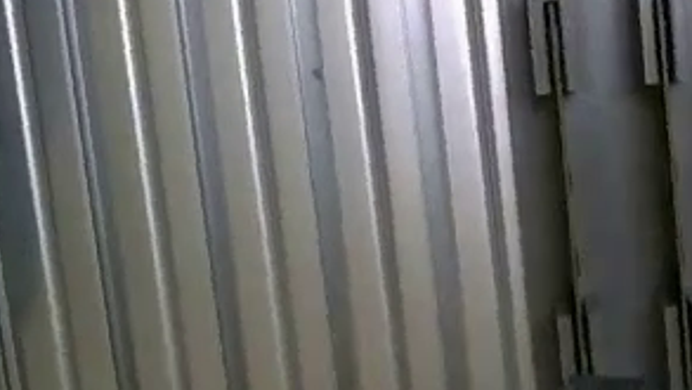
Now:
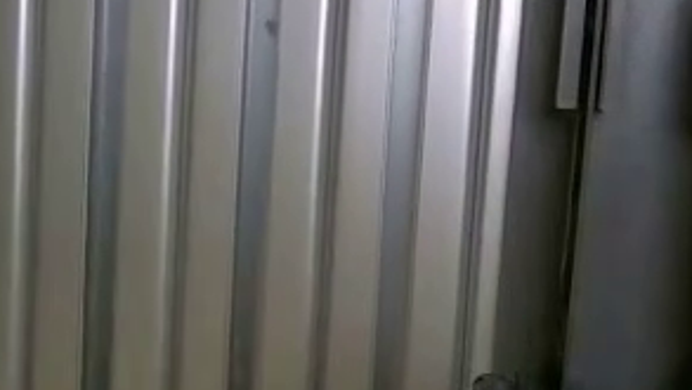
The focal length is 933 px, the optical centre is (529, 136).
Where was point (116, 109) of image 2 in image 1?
[214, 156]
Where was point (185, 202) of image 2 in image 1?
[277, 215]
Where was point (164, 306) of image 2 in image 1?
[274, 295]
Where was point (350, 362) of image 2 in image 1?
[420, 313]
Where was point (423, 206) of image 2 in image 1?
[453, 186]
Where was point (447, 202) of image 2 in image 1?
[470, 180]
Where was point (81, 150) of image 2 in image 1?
[194, 190]
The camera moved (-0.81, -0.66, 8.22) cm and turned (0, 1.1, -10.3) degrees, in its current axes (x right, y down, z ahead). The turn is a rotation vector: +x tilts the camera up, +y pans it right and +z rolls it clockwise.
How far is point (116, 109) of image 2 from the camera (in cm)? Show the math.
Match in image 1: (214, 156)
Lens distortion: small
Corrected for the turn = (214, 156) rotated by (0, -1.1, 10.3) degrees = (196, 97)
Disparity in x = 196 - 116 = 80 px
Pixels from centre = 196 - 529 = -333 px
Depth = (focal length * move right - pixels from centre * move ahead) / disparity = (933 * (-0.81) - (-333) * 8.22) / 80 = (-755.73 - (-2737.26)) / 80 = 1981.53 / 80 = 24.8 cm
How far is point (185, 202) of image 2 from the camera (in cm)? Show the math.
Match in image 1: (277, 215)
Lens distortion: small
Corrected for the turn = (277, 215) rotated by (0, -1.1, 10.3) degrees = (248, 167)
Disparity in x = 248 - 185 = 63 px
Pixels from centre = 248 - 529 = -281 px
Depth = (focal length * move right - pixels from centre * move ahead) / disparity = (933 * (-0.81) - (-281) * 8.22) / 63 = (-755.73 - (-2309.82)) / 63 = 1554.09 / 63 = 24.7 cm
